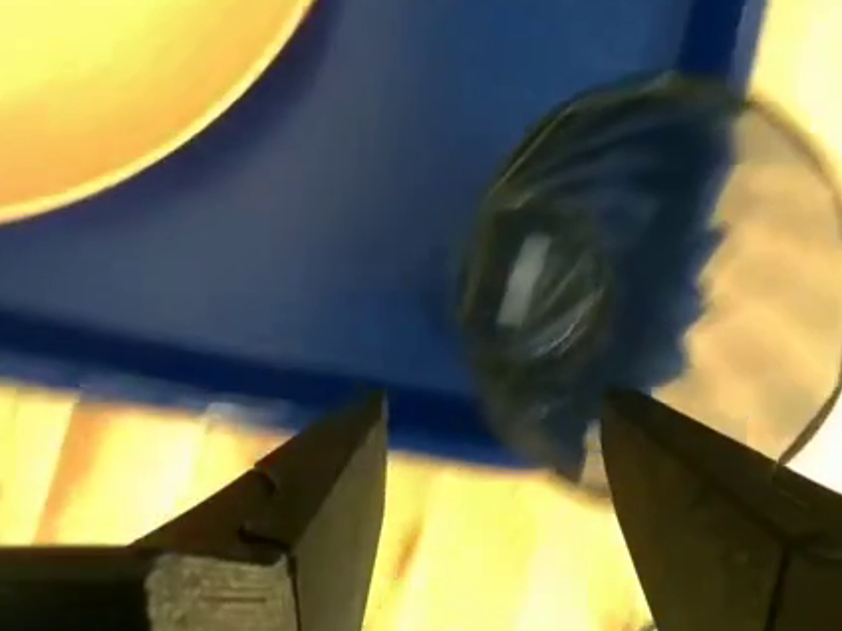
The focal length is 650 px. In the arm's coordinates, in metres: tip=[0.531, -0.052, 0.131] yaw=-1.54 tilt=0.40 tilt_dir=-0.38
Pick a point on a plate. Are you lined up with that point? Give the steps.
Plate: pixel (16, 64)
Going straight down, the gripper lands at: (412, 352)
Error right in the image ≈ -0.128 m
Error up in the image ≈ 0.093 m
Image right, in the arm's axes = (cos(yaw), sin(yaw)) = (cos(-1.54), sin(-1.54)) = (0.031, -1.000)
Image up, in the arm's axes = (-sin(yaw), cos(yaw)) = (1.000, 0.031)
Move = error right × image right + error up × image up = -0.128 × (0.031, -1.000) + 0.093 × (1.000, 0.031) = (0.089, 0.131) m
Target = tip + move = (0.531, -0.052) + (0.089, 0.131) = (0.620, 0.079) m
Distance to move = √(0.089² + 0.131²) = 0.158 m
Lined up (within 0.02 m)? 0.158 ≥ 0.02, so no
